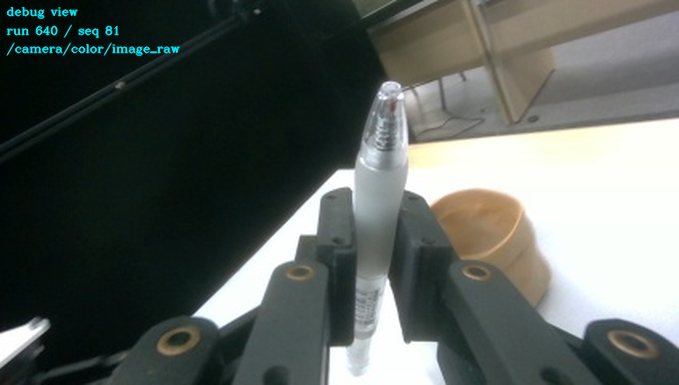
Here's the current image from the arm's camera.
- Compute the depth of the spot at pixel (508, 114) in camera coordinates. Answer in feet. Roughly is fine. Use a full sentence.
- The distance between the lens and the spot at pixel (508, 114) is 6ft.
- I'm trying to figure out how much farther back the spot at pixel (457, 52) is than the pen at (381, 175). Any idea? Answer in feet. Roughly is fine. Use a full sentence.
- How much farther the spot at pixel (457, 52) is than the pen at (381, 175) from the camera: 5ft.
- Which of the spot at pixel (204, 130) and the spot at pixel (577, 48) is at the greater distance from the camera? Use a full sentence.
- When the spot at pixel (204, 130) and the spot at pixel (577, 48) are compared by camera distance, the farther is the spot at pixel (577, 48).
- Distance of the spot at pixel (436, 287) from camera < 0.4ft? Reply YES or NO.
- YES
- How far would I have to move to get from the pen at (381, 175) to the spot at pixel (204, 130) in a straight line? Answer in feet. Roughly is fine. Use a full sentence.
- From the pen at (381, 175) to the spot at pixel (204, 130) it is 4ft.
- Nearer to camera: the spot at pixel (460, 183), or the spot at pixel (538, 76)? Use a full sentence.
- From the camera's viewpoint, the closer of the spot at pixel (460, 183) and the spot at pixel (538, 76) is the spot at pixel (460, 183).
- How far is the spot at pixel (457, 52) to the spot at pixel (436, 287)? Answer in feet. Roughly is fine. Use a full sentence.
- The spot at pixel (436, 287) lies at a distance from the spot at pixel (457, 52) of about 6ft.
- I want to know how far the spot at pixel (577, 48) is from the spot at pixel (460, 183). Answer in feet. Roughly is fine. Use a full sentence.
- The spot at pixel (460, 183) lies at a distance from the spot at pixel (577, 48) of about 7ft.
